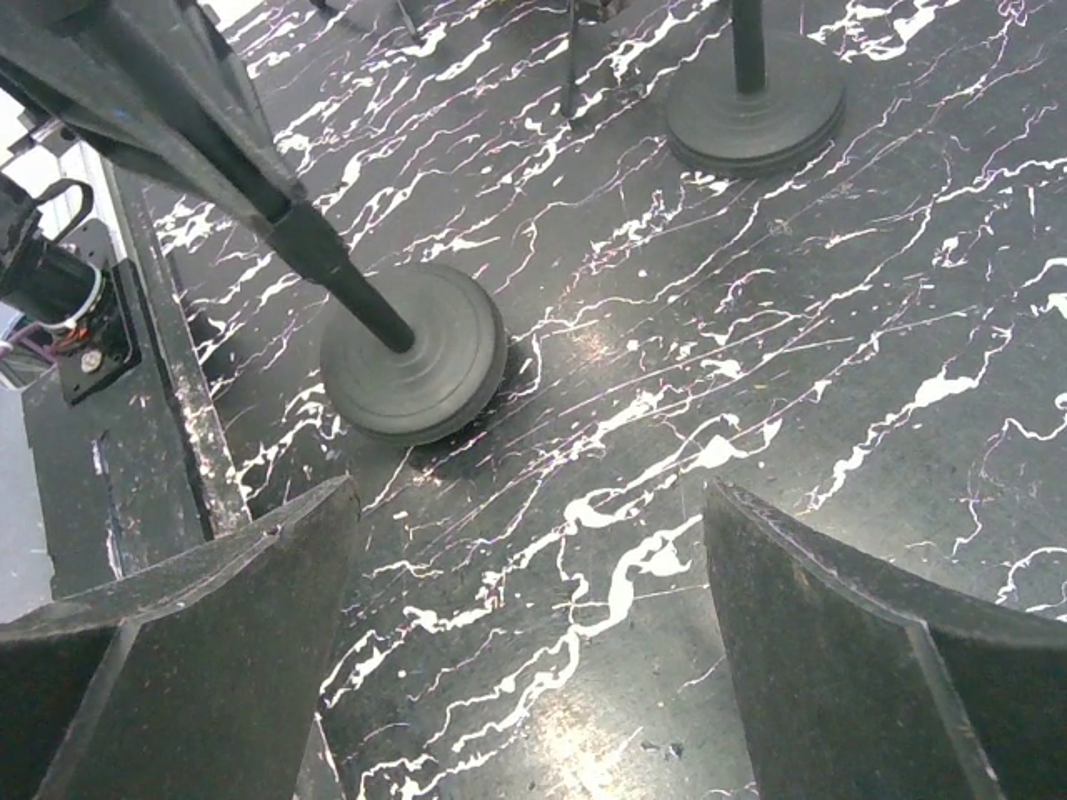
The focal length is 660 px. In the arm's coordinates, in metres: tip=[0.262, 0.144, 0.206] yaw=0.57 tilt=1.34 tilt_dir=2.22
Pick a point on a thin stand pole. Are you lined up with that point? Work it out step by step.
Thin stand pole: pixel (751, 67)
Spot straight below the gripper: (654, 619)
Gap right in the image: about 0.088 m
Gap up in the image: about 0.301 m
Image right, in the arm's axes = (cos(yaw), sin(yaw)) = (cos(0.57), sin(0.57)) = (0.842, 0.540)
Image up, in the arm's axes = (-sin(yaw), cos(yaw)) = (-0.540, 0.842)
Move = gap right * image right + gap up * image up = 0.088 * (0.842, 0.540) + 0.301 * (-0.540, 0.842) = (-0.088, 0.301) m
Goal = tip + move = (0.262, 0.144) + (-0.088, 0.301) = (0.174, 0.445) m
Distance to move = sqrt((-0.088)^2 + 0.301^2) = 0.314 m
Lined up (within 0.02 m)? 0.314 >= 0.02, so no
